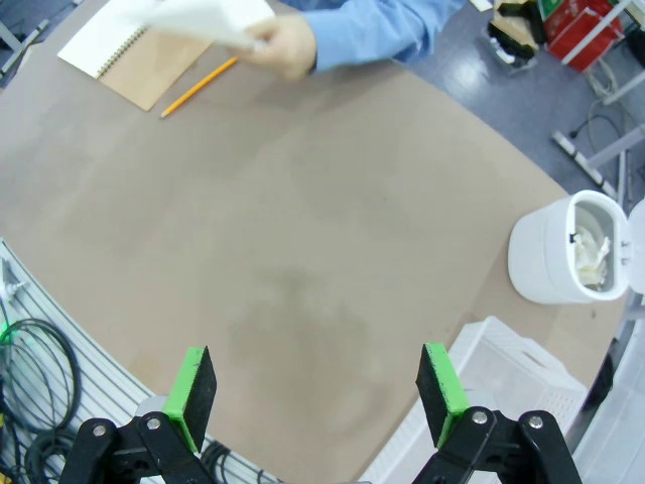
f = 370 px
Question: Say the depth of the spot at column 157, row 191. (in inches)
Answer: 18.3 inches

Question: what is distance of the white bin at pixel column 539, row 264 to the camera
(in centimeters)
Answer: 39.8 centimeters

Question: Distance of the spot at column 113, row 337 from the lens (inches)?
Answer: 17.0 inches

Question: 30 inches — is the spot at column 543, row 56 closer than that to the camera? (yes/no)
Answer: no

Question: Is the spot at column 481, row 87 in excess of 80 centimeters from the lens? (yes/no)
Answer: yes

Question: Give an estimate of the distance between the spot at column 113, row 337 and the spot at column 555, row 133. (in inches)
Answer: 75.0 inches

